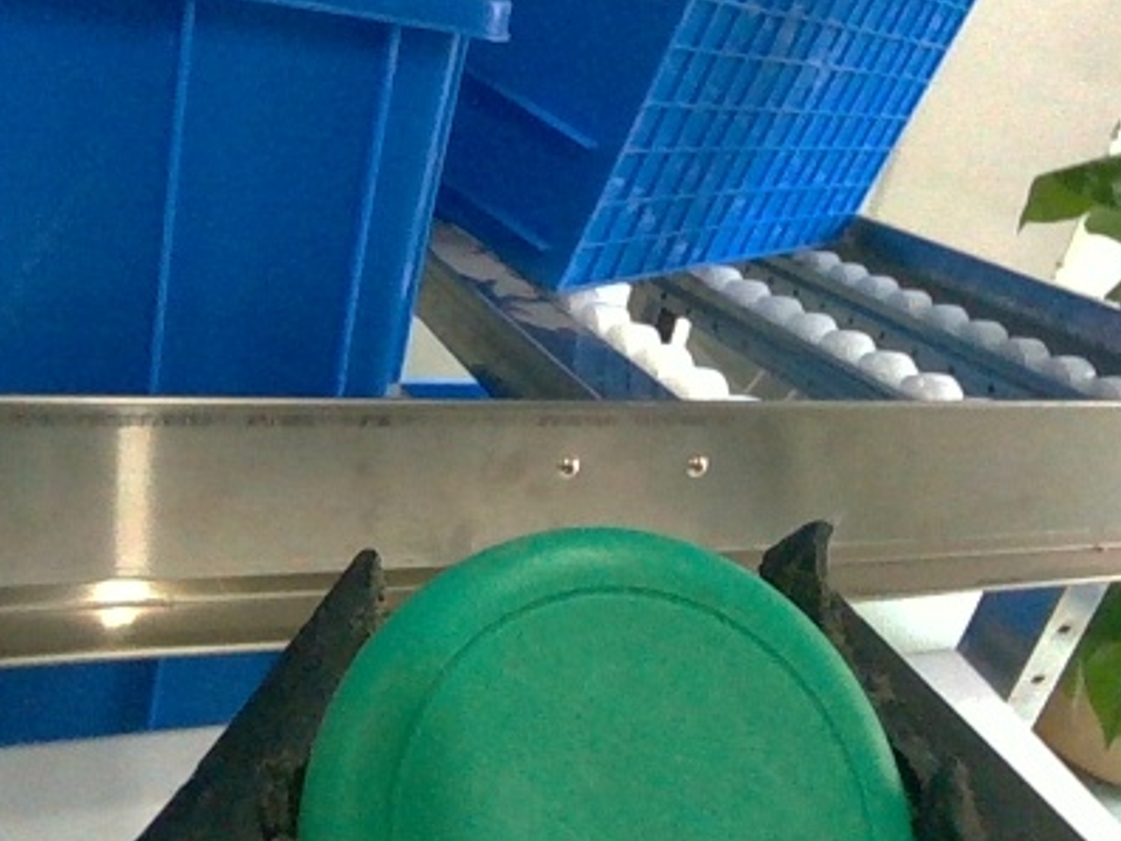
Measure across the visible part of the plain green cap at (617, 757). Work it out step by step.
Actual span ≈ 3.5 cm
Endpoints: (312, 757), (890, 757)
Apparent span = 890 − 312 = 578 px
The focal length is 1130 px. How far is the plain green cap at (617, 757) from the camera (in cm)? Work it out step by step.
Distance from the camera = focal length × actual span ÷ apparent span = 1130 × 3.5 ÷ 578 = 6.8 cm
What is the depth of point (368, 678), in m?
0.07
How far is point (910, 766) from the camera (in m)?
0.07
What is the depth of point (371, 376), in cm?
42.8
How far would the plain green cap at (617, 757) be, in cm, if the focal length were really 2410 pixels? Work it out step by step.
Distance from the camera = focal length × actual span ÷ apparent span = 2410 × 3.5 ÷ 578 = 14.6 cm
